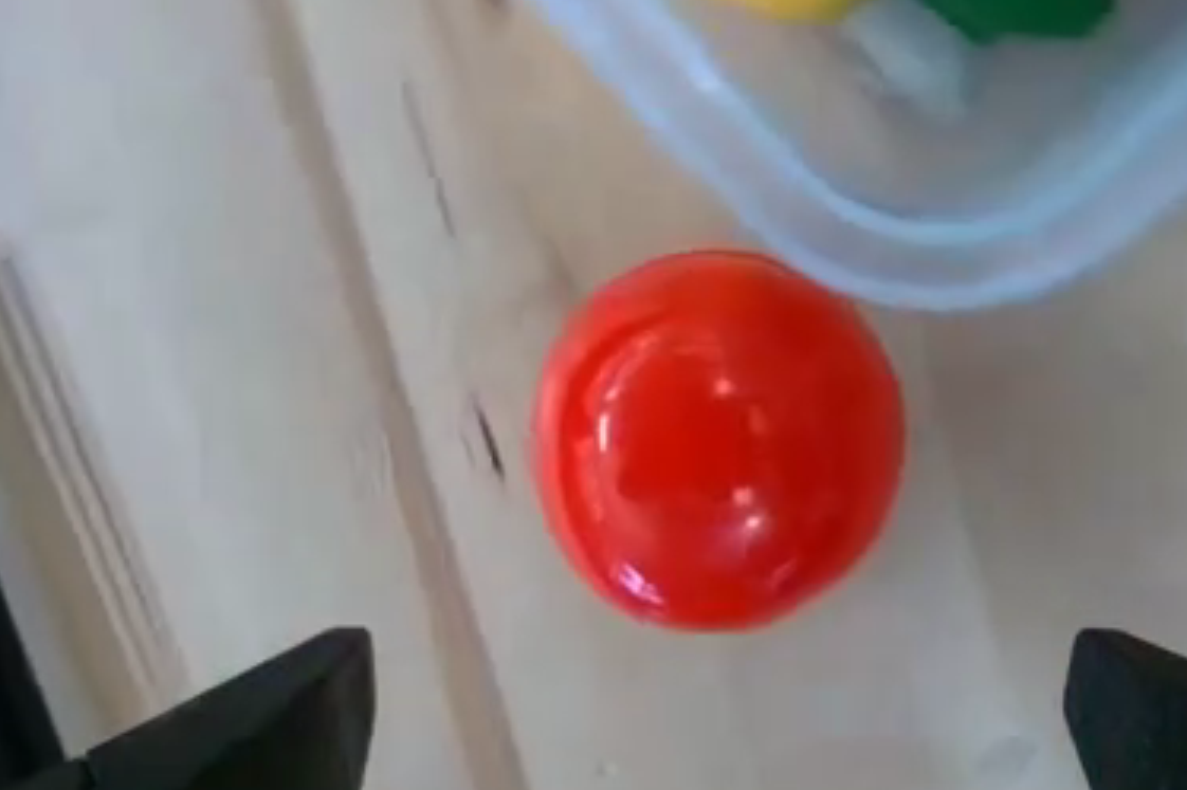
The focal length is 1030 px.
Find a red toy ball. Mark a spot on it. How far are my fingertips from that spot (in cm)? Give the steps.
Where the fingertips would meet: pixel (748, 684), depth ≈ 11.0 cm
Red toy ball: pixel (718, 442), depth ≈ 13.4 cm
Ahead = object depth - fingertip depth = 13.4 - 11.0 = 2.4 cm
Right of the fingertips ≈ -0.1 cm
Down from the fingertips ≈ -2.7 cm
Total distance = √(ahead² + right² + down²) = √(2.4² + (-0.1)² + (-2.7)²) = 3.6 cm
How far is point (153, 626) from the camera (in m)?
0.199
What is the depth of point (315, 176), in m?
0.176
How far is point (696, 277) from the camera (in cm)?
14.1
